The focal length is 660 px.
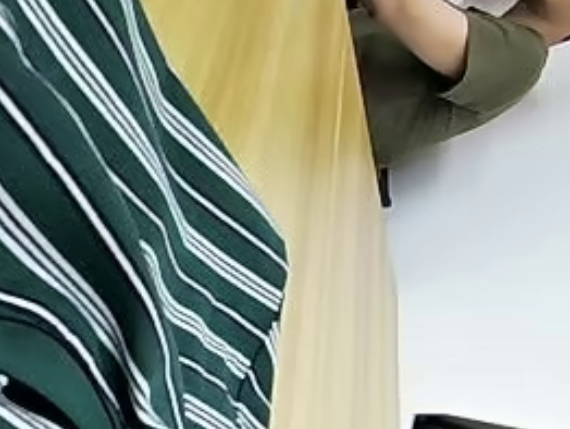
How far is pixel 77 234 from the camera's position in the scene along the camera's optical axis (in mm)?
179

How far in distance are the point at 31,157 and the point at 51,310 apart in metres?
0.04

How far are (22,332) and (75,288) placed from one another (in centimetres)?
2.6

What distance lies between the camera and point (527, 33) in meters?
1.30

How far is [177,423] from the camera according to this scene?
0.709ft

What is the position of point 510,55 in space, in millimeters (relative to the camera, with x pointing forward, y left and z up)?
(1274, -348, 241)

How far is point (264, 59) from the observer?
0.53m

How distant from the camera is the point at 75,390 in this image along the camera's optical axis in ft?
0.56

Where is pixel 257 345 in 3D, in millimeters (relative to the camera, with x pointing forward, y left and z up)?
(321, 11, -62)

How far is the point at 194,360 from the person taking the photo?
0.27 m

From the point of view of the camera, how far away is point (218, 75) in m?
0.41

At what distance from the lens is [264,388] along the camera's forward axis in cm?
31.6

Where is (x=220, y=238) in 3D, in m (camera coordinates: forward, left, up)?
(0.313, 0.029, -0.010)

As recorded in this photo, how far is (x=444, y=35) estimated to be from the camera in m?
1.21

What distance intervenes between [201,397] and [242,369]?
0.05m
